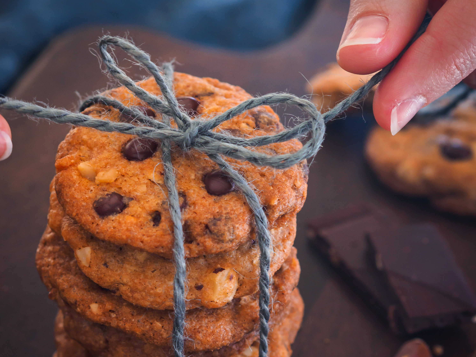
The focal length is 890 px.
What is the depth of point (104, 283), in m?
0.216
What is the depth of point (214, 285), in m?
0.213
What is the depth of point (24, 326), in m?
0.286
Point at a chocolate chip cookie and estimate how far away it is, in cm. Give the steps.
Position in the image: (147, 318)
Edges: (43, 280), (284, 305)
Span in pixels = √((284 - 43)² + (305 - 280)²) = 242 px
Physical span ≈ 6.1 cm
Depth = focal length · physical span / span in pixels = 890 · 6.1 / 242 = 22.4 cm
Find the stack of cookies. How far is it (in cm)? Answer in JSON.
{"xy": [139, 280], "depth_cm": 21.4}
